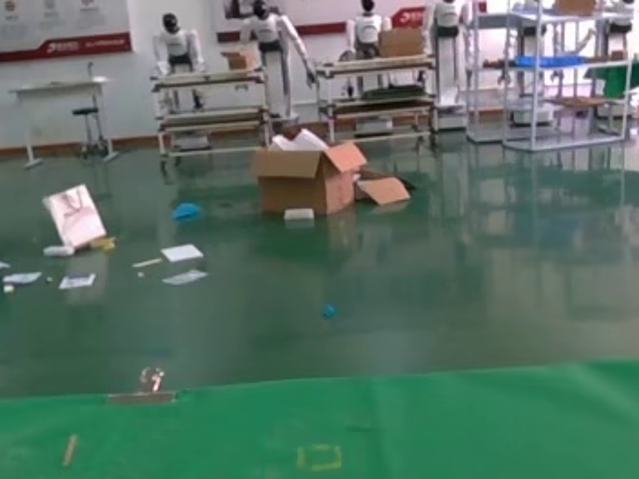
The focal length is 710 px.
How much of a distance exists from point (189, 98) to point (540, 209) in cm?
376.4

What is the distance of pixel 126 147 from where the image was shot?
7.164 meters

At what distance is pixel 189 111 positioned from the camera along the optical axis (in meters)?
6.917

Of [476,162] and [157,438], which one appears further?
[476,162]

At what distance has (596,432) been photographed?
2.059 ft

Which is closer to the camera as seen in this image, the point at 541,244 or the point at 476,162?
the point at 541,244

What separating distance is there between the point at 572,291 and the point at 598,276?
24.8cm

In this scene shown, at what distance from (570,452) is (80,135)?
6.897 metres

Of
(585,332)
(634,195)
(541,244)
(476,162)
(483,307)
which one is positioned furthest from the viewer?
(476,162)

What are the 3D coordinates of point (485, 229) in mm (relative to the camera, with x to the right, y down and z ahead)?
(968, -57, 4158)

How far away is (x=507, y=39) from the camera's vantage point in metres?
6.728

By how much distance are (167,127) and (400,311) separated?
4306 millimetres

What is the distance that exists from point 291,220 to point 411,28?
10.638 feet

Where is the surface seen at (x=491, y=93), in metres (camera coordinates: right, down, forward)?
(1.651, -1.404, 6.896)

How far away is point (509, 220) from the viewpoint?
169.46 inches

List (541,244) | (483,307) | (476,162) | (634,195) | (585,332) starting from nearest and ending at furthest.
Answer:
1. (585,332)
2. (483,307)
3. (541,244)
4. (634,195)
5. (476,162)

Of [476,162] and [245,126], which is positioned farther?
[245,126]

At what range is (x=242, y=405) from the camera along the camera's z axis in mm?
728

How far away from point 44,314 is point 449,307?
5.971 ft

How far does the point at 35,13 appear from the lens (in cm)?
658.1

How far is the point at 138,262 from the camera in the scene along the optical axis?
3888 mm

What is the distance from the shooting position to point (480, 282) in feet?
10.965

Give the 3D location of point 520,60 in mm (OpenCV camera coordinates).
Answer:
(1859, -1655, 6641)
